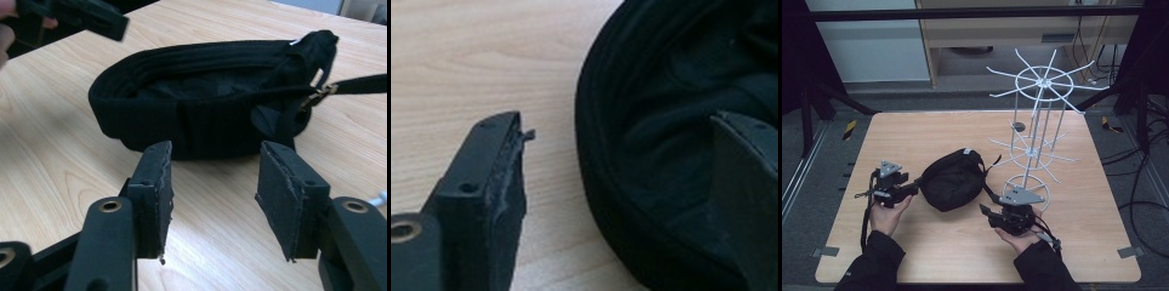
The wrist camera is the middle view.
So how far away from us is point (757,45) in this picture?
roughly 223 millimeters
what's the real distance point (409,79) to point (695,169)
roughly 130 millimeters
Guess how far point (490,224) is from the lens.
roughly 74 millimeters
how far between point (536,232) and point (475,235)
roughly 105 millimeters
